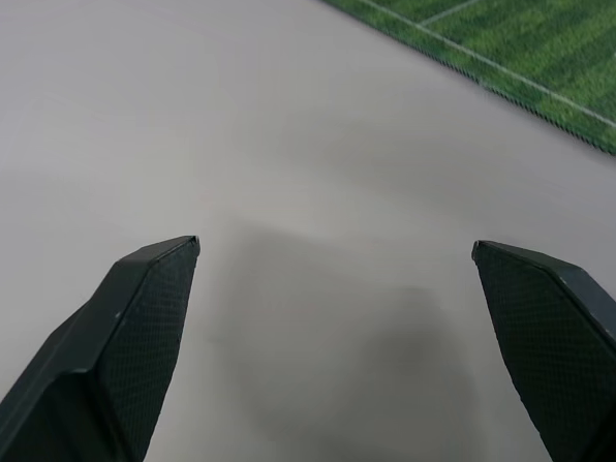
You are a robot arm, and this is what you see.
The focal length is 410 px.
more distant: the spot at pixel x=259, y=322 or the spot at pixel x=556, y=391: the spot at pixel x=259, y=322
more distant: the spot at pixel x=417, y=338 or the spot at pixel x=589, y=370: the spot at pixel x=417, y=338
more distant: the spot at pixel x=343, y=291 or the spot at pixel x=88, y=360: the spot at pixel x=343, y=291
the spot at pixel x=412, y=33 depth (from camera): 0.201 metres
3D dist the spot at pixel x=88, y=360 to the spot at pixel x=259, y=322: 0.055 metres
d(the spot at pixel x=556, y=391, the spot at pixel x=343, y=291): 0.056 metres
